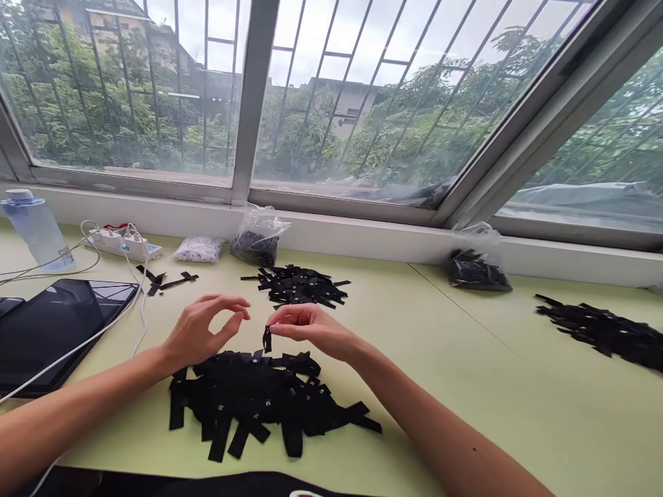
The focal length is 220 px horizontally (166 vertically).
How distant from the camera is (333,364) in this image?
36.1cm

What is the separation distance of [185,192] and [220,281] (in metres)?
0.424

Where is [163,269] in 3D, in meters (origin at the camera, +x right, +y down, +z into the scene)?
(-0.386, 0.068, 0.418)

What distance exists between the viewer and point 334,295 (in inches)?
21.16

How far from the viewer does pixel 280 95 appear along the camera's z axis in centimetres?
478.0

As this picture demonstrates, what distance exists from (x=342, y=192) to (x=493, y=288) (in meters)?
0.597

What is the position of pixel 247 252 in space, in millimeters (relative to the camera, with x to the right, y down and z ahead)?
(-201, 16, 505)

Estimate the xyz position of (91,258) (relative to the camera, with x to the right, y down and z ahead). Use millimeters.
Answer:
(-590, 36, 385)

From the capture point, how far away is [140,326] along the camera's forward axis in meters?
0.284

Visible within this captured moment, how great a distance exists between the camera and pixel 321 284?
0.540m

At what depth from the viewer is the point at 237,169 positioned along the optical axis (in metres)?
0.557

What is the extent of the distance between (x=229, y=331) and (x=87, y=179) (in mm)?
772

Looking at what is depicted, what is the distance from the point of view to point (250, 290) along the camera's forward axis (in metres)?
0.460

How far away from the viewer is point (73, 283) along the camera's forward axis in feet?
1.156

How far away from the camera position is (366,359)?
0.317m
